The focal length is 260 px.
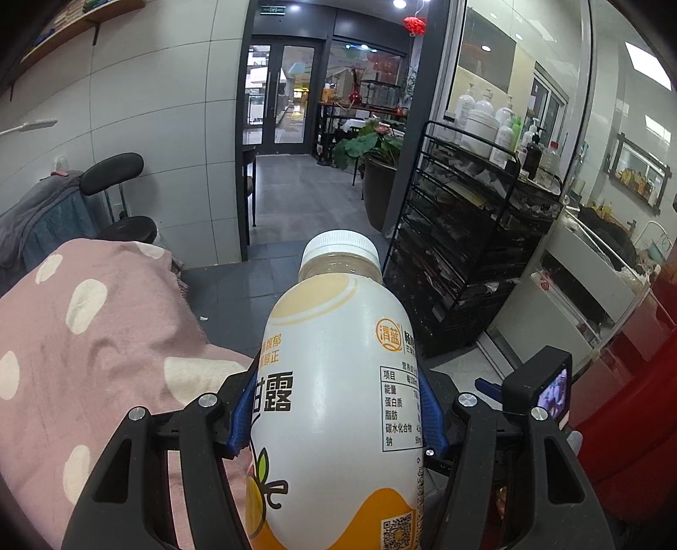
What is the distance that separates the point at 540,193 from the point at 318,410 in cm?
83.5

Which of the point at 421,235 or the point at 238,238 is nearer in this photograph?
the point at 421,235

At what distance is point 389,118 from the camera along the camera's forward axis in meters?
3.624

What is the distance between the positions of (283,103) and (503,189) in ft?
13.086

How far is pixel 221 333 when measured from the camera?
100.8 cm

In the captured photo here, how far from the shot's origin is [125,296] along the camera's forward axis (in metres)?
0.205

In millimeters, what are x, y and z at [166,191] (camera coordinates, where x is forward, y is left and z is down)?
(955, 806, -429)

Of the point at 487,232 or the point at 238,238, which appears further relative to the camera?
the point at 238,238

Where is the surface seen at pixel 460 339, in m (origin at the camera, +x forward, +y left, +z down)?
(1.024, -0.521, 0.239)

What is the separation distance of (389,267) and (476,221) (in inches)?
23.06

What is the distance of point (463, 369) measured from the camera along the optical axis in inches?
39.87

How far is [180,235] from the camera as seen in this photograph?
1.126 m

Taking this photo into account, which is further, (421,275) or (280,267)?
(280,267)

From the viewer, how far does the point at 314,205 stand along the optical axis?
239.2 centimetres

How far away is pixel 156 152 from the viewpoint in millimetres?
815

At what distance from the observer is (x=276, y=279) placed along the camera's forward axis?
1319 millimetres

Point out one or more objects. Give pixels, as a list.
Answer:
- pink dotted blanket (85,339)

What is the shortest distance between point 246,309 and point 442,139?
1074 mm
